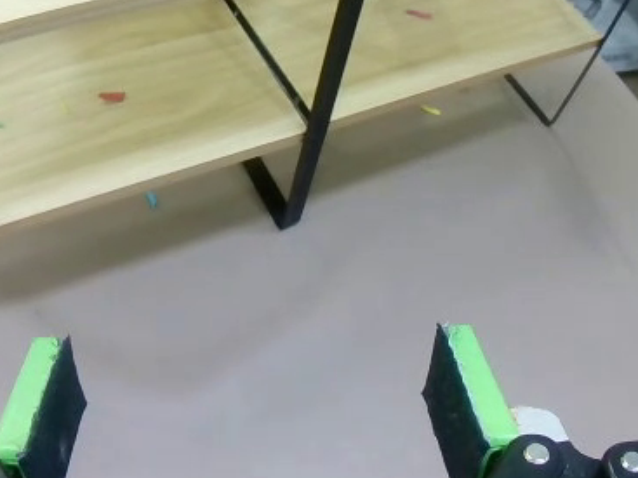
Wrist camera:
How far away from the viewer does the spot at pixel column 212, row 378 sit? [inches] Digits only.
22
Not the pixel distance, the real one: how far is the spot at pixel column 80, row 164 from the spot at pixel column 609, row 256? [inches] Digits only.
24
Checking: how far is the spot at pixel column 301, row 445 from my camera right now? [inches] Digits only.
22
What distance is the spot at pixel column 80, row 164 from the camera at? [inches] Digits only.
18
Could you check which is nearer to the camera, the spot at pixel column 491, row 61 or the spot at pixel column 609, row 256?
spot at pixel column 491, row 61
Depth estimate for the spot at pixel column 499, row 13, please. [inches] Digits only.
26
Q: distance between the spot at pixel column 301, row 445 and the spot at pixel column 491, row 61? [inches] Digits only.
16
